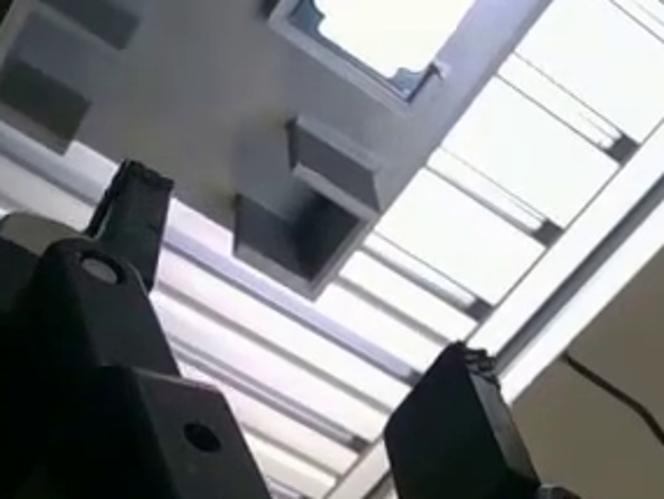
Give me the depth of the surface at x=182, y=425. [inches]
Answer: approx. 3.3 inches
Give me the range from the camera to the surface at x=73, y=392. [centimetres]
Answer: approx. 9.0 centimetres
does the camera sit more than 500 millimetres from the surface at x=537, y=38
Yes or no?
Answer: no
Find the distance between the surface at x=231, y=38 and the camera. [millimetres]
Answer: approx. 304 millimetres
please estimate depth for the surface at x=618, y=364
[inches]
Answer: approx. 53.8 inches
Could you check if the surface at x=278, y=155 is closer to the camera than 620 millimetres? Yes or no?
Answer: yes
